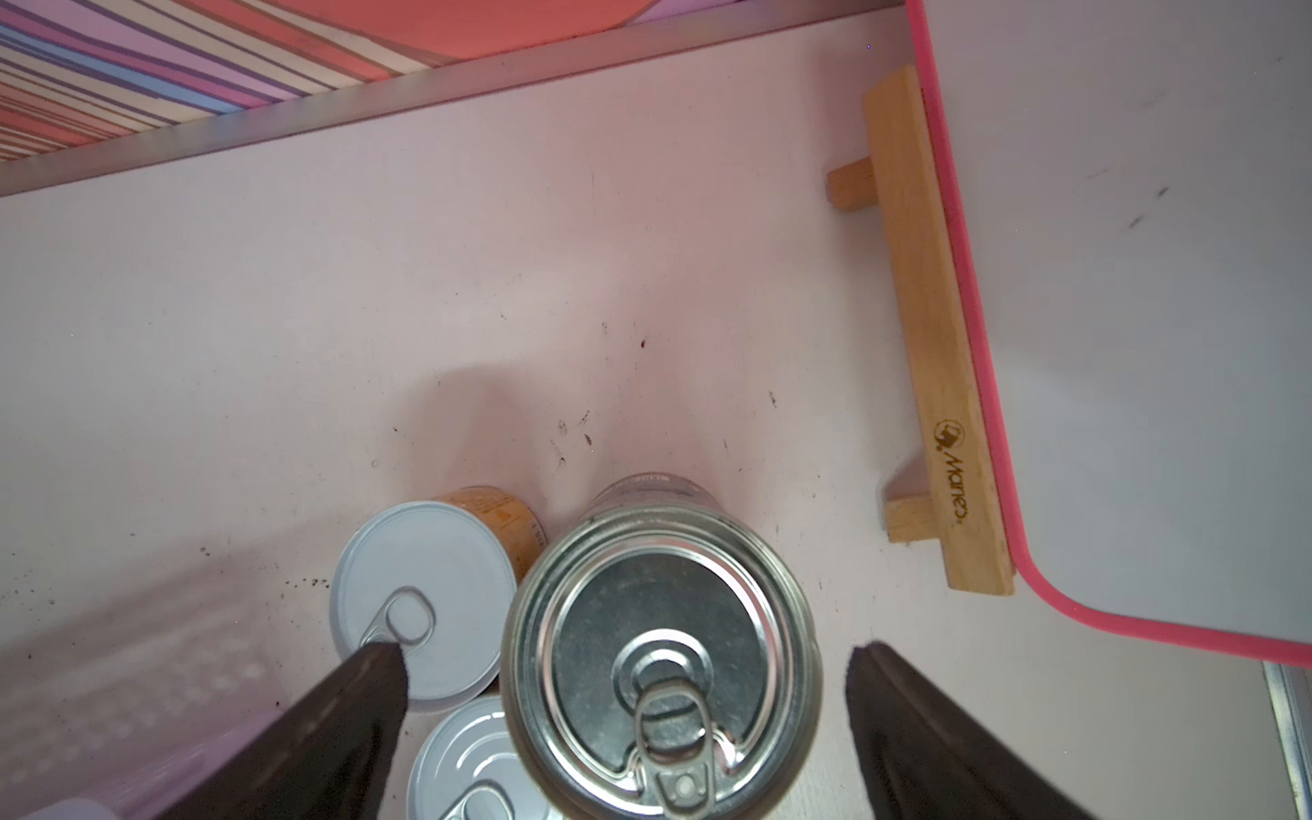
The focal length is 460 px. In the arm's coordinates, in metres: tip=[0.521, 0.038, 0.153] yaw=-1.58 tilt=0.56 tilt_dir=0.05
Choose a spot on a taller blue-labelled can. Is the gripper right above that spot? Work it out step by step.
Taller blue-labelled can: pixel (661, 661)
Where the gripper would land: (640, 617)
Offset right in the picture ≈ 0.006 m
Offset up in the picture ≈ -0.012 m
Picture right, in the arm's axes = (cos(yaw), sin(yaw)) = (cos(-1.58), sin(-1.58)) = (-0.009, -1.000)
Picture up, in the arm's axes = (-sin(yaw), cos(yaw)) = (1.000, -0.009)
Move = offset right × picture right + offset up × picture up = 0.006 × (-0.009, -1.000) + (-0.012) × (1.000, -0.009) = (-0.012, -0.006) m
New position = tip + move = (0.521, 0.038) + (-0.012, -0.006) = (0.509, 0.032) m
Distance to move = √((-0.012)² + (-0.006)²) = 0.013 m
Lined up (within 0.02 m)? 0.013 < 0.02, so yes
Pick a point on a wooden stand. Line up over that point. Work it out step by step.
Wooden stand: pixel (930, 354)
Where the gripper would land: (640, 617)
Offset right in the picture ≈ 0.111 m
Offset up in the picture ≈ 0.078 m
Picture right, in the arm's axes = (cos(yaw), sin(yaw)) = (cos(-1.58), sin(-1.58)) = (-0.009, -1.000)
Picture up, in the arm's axes = (-sin(yaw), cos(yaw)) = (1.000, -0.009)
Move = offset right × picture right + offset up × picture up = 0.111 × (-0.009, -1.000) + 0.078 × (1.000, -0.009) = (0.077, -0.112) m
New position = tip + move = (0.521, 0.038) + (0.077, -0.112) = (0.598, -0.074) m
Distance to move = √(0.077² + (-0.112)²) = 0.136 m
Already lined up (within 0.02 m)? 0.136 ≥ 0.02, so no
